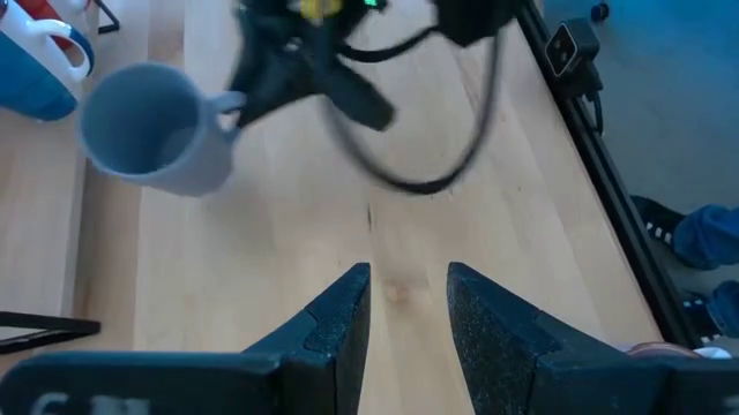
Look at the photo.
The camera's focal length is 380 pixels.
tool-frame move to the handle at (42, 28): 0.302 m left, then 0.096 m up, then 0.263 m forward
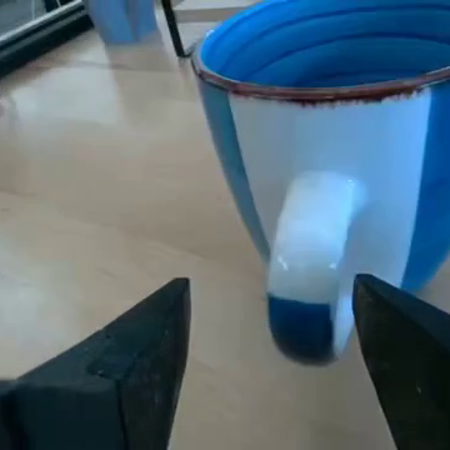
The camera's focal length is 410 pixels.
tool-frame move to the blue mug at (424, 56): 0.055 m right, then 0.061 m up, then 0.058 m forward
